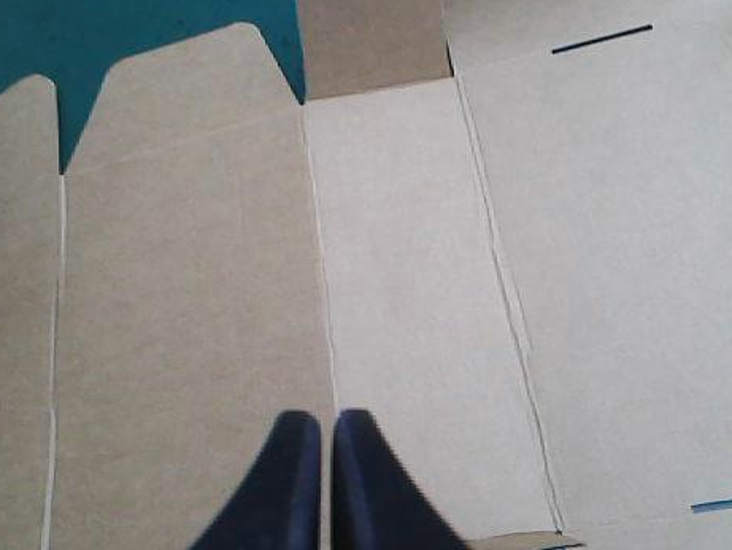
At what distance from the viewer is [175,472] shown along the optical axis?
437 mm

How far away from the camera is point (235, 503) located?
0.296 feet

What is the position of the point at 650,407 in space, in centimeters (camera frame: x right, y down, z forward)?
(14.1, 6.6, 40.6)

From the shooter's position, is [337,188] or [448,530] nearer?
[448,530]

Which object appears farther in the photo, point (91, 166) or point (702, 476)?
point (91, 166)

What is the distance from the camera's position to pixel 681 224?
1.448 feet

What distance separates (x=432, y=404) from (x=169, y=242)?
7.91 inches

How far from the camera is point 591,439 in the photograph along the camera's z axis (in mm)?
405

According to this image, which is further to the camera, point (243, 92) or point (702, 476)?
point (243, 92)

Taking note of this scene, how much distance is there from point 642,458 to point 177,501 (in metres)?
0.24

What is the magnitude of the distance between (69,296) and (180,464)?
0.14 metres

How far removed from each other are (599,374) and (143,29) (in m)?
0.41

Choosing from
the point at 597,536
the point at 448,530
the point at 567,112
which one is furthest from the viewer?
the point at 567,112

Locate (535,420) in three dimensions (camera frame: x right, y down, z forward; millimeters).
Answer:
(87, 75, 413)

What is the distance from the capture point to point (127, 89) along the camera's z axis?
1.845 ft

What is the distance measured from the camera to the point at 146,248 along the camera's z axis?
0.50 metres

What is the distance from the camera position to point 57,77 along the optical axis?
58.6 cm

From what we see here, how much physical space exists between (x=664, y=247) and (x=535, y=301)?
0.07m

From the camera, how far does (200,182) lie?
51.3 centimetres

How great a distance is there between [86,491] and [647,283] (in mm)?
332

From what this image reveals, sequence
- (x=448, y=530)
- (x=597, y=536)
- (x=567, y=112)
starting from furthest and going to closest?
(x=567, y=112), (x=597, y=536), (x=448, y=530)

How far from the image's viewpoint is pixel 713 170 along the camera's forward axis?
1.479 feet

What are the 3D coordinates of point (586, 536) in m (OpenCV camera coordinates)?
(0.104, 0.124, 0.387)
